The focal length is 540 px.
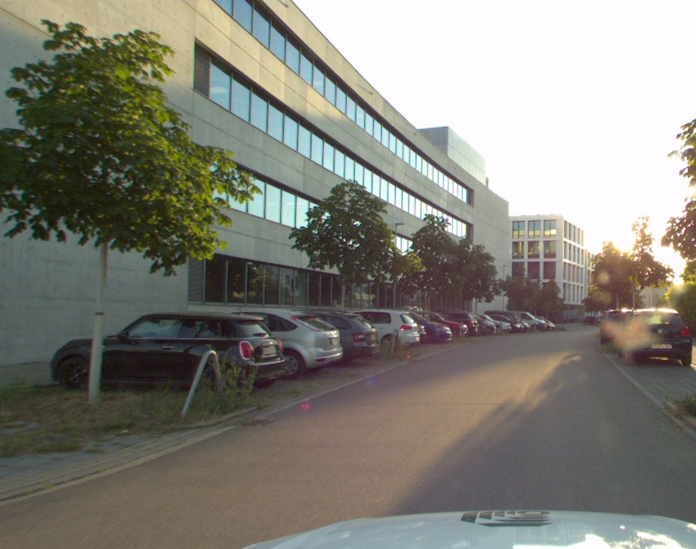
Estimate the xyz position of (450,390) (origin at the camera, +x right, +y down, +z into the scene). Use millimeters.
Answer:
(1917, 2110, 9756)

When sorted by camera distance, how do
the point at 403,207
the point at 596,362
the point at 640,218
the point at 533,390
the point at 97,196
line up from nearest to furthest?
the point at 97,196
the point at 533,390
the point at 596,362
the point at 640,218
the point at 403,207

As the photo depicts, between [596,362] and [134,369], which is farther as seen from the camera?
[596,362]

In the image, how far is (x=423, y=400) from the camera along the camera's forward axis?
29.1 ft

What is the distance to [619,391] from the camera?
8565 millimetres

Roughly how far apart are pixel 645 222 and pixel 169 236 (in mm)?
15597

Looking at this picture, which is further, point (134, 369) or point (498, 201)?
point (498, 201)

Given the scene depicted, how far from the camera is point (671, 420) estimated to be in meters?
6.09

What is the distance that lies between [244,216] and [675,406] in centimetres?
1839

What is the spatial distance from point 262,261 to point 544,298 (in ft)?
138

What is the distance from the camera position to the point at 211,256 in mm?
9578

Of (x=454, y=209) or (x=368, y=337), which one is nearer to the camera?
(x=368, y=337)

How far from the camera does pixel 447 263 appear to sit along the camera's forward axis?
88.6 ft

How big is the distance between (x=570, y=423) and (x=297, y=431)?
3.45 meters

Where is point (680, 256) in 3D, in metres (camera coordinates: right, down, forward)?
(4.73, -0.29, 6.82)

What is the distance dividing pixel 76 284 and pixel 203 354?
8783mm

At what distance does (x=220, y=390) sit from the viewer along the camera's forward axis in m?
8.74

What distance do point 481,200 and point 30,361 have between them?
153 feet

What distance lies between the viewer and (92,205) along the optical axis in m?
8.71

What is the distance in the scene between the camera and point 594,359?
14310mm

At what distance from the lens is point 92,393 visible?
9.21 meters

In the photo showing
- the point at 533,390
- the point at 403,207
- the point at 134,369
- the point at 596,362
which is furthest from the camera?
the point at 403,207

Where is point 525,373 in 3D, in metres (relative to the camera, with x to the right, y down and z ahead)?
(4.08, 2.24, 11.78)
